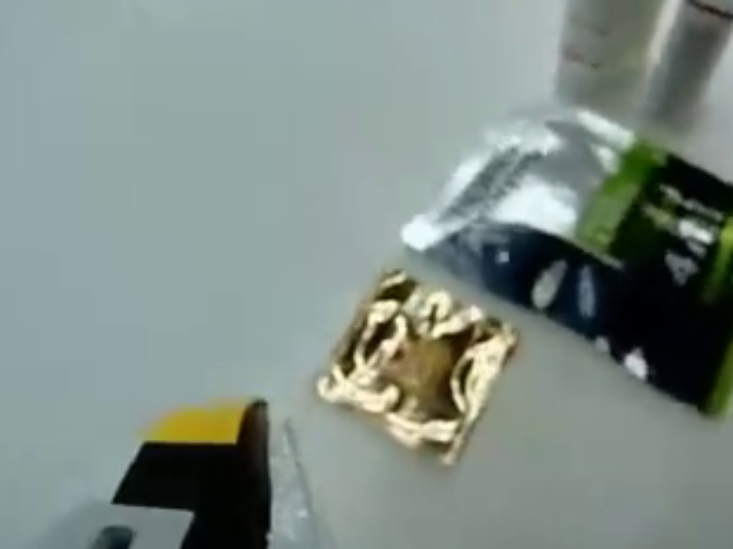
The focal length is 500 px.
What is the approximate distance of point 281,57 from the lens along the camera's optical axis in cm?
29.7

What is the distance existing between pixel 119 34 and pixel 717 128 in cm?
45.2

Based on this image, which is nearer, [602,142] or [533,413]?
[533,413]

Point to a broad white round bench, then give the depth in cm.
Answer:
[189,83], 30.2 cm

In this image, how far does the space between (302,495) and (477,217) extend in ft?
0.464

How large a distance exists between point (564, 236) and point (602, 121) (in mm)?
78

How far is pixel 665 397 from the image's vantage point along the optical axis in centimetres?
17.1

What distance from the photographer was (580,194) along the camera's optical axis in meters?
0.213

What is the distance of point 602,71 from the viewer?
21.8 cm

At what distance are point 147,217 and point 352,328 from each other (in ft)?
0.441

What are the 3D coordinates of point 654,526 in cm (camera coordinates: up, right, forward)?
(-10.2, 9.8, 15.1)

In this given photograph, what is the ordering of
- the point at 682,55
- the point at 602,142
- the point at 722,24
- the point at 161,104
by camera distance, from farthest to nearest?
the point at 161,104 > the point at 602,142 > the point at 682,55 > the point at 722,24

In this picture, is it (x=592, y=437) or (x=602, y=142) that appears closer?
(x=592, y=437)

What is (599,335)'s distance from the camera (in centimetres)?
18.5

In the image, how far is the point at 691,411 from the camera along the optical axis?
16.6 centimetres

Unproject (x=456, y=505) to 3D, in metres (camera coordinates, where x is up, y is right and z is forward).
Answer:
(-0.087, 0.028, 0.173)

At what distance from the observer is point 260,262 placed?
0.232 m

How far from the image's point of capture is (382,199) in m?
0.236
